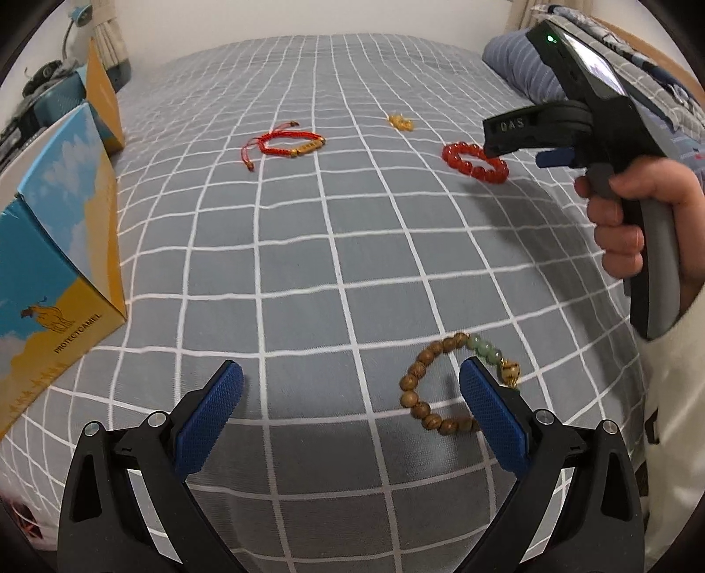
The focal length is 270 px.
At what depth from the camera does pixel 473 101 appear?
0.43m

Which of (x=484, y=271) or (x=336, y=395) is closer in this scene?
(x=336, y=395)

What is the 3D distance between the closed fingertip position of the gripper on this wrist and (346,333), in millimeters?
15

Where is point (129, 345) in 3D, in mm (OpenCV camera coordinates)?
(-136, 35, 123)

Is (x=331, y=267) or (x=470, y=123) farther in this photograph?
(x=470, y=123)

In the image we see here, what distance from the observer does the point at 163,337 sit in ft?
0.42

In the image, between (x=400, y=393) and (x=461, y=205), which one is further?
(x=461, y=205)

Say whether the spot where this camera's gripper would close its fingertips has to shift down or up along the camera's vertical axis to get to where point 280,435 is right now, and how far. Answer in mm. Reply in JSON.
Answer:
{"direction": "down", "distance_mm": 31}

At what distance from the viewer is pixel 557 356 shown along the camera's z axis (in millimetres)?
128

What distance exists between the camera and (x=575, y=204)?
0.747 ft

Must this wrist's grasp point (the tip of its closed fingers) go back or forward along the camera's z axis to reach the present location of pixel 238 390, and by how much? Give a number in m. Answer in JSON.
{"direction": "back", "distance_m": 0.024}

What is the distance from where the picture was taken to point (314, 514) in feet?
0.28

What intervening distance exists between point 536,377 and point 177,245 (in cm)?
24.4

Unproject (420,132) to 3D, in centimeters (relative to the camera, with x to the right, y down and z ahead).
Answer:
(8.4, -18.8, 27.8)

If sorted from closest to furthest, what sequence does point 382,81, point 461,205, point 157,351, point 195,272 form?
point 157,351
point 195,272
point 461,205
point 382,81

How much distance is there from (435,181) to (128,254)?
0.26 m

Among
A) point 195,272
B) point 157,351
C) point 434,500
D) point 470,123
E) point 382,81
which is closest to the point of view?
point 434,500

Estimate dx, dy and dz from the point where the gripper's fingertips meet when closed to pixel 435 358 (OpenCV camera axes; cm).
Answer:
(4.5, 0.1, 0.2)

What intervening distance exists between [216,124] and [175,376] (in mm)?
335

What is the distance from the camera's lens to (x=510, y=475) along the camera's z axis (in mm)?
92

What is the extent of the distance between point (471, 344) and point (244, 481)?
13.3 centimetres

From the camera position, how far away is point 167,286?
0.15 meters

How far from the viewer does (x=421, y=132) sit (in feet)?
0.92

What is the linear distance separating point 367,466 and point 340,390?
39 millimetres

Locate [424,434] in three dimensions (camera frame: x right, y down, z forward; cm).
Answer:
(3.5, 6.7, 10.9)

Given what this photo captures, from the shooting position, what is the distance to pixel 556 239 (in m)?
0.19

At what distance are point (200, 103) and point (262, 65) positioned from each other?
1.040 ft
